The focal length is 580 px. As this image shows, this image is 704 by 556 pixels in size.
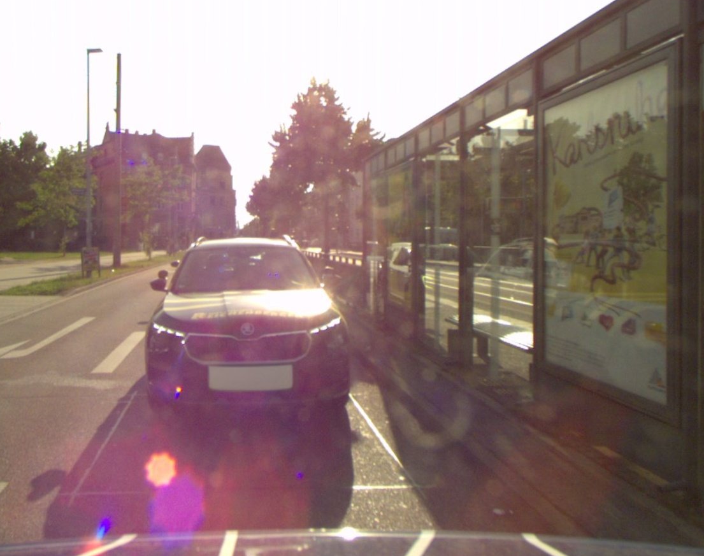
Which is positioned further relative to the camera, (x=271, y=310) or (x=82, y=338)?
(x=82, y=338)

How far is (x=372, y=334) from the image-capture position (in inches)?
355

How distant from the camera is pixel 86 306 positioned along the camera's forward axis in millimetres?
13501

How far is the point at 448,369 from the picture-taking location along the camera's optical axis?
6732mm

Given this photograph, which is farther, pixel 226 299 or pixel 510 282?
pixel 510 282

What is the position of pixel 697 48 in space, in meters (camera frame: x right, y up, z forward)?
(1.48, 1.03, 2.90)

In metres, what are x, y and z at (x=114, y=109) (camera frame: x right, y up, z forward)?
(-12.23, 8.57, 27.36)

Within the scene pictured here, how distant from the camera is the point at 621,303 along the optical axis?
3.53 metres

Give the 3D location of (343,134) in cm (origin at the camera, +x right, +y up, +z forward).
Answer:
(-41, 405, 1639)

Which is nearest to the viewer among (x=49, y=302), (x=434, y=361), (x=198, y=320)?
(x=198, y=320)

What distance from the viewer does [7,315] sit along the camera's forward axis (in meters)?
11.5

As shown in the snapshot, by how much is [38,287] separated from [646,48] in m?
17.2

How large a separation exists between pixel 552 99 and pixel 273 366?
8.59 feet

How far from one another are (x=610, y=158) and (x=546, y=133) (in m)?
0.68

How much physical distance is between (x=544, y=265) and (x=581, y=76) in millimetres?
1219

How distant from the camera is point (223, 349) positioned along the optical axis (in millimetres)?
4402

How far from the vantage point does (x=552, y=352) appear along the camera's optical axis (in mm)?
4226

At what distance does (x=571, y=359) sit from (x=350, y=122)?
45.1ft

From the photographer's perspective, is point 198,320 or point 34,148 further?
point 34,148

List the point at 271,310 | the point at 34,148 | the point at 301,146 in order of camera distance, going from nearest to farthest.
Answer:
the point at 271,310 < the point at 301,146 < the point at 34,148

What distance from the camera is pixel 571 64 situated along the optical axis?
392 centimetres

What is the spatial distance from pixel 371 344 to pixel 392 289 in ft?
2.94

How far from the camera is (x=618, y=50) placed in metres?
3.49
